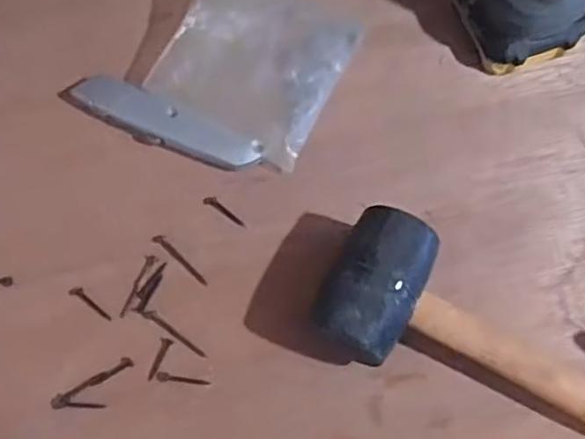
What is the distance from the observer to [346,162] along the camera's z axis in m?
0.518

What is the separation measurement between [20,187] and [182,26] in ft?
0.556

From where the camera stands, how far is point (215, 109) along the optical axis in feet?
1.677

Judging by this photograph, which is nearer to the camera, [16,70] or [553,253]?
[553,253]

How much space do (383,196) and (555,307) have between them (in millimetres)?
146

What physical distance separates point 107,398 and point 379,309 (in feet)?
0.640

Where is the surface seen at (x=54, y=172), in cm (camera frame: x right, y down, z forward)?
(-17.8, -3.3, 51.6)

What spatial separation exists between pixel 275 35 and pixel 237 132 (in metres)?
0.083

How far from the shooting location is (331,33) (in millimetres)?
542

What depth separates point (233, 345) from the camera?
1.522 feet

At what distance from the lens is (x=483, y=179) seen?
515 millimetres

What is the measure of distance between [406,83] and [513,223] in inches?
5.34

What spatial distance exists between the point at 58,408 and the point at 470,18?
0.413 meters

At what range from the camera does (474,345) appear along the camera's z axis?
0.437m

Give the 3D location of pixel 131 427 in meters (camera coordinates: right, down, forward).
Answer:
(-0.108, 0.140, 0.445)

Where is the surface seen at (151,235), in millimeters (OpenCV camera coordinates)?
(-102, 13, 495)

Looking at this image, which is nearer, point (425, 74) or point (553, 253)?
point (553, 253)

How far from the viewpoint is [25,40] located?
555 mm

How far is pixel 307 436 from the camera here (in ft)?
1.470

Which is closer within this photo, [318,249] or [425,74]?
[318,249]

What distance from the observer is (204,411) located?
17.65 inches
